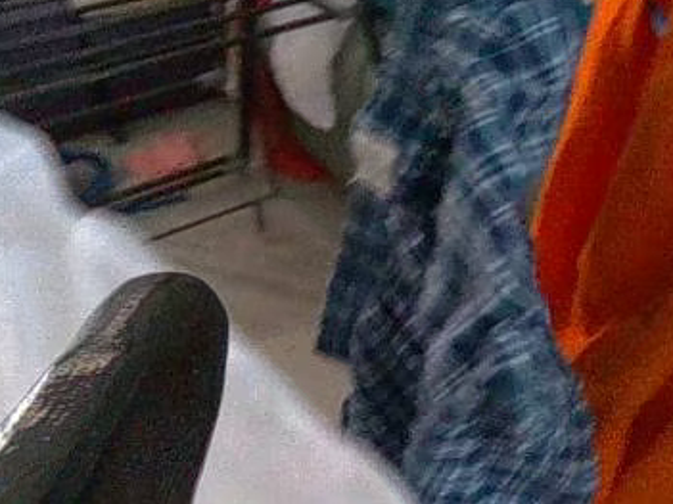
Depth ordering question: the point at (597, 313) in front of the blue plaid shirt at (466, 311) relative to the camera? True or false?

False.

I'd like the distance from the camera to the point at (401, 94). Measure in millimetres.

407 millimetres.

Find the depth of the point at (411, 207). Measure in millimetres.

416 millimetres.

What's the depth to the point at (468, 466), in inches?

15.4 inches.

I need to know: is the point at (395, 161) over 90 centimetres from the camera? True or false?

False.

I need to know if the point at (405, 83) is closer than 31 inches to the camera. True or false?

True.

